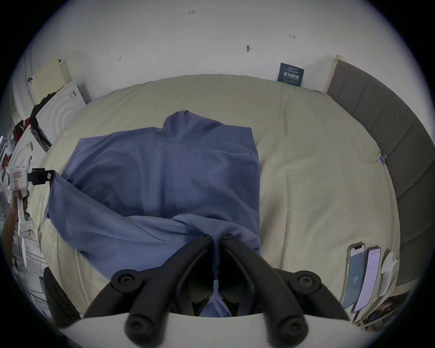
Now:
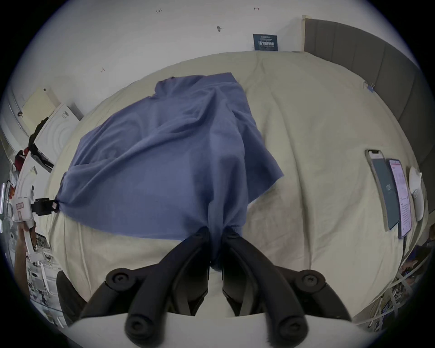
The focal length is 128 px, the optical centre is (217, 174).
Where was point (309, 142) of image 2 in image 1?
[299, 247]
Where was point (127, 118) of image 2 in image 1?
[129, 150]
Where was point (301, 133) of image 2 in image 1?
[297, 236]
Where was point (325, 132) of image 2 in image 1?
[319, 234]
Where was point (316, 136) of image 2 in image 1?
[309, 239]
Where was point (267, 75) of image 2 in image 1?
[287, 138]
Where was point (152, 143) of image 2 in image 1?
[154, 213]
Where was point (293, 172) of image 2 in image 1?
hidden
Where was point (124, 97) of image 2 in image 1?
[133, 106]
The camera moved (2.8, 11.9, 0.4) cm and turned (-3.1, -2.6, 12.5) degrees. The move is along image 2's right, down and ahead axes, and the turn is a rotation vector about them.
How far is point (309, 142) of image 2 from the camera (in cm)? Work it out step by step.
Same point in image 1: (299, 247)
Lens distortion: too large to triangulate
Depth ≈ 14.8 cm
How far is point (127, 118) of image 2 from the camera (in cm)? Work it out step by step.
Same point in image 1: (129, 150)
Lens distortion: too large to triangulate
Depth ≈ 25.8 cm
